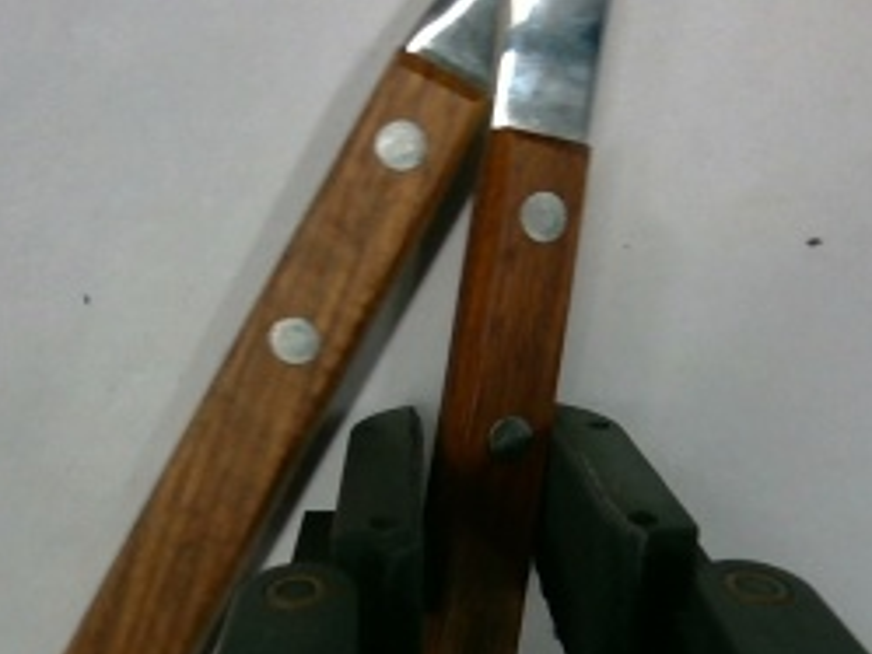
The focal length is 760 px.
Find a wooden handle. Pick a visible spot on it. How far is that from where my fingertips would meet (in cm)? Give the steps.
Where the fingertips would meet: at (485, 460), depth ≈ 11.2 cm
Wooden handle: at (253, 424), depth ≈ 9.7 cm
Forward = object depth - fingertip depth = 9.7 - 11.2 = -1.5 cm
Right of the fingertips ≈ -3.1 cm
Down from the fingertips ≈ -0.5 cm
Distance = sqrt(forward^2 + right^2 + down^2) = sqrt((-1.5)^2 + (-3.1)^2 + (-0.5)^2) = 3.5 cm
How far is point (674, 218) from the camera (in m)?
0.10
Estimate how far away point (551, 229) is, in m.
0.08
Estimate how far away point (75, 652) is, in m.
0.09
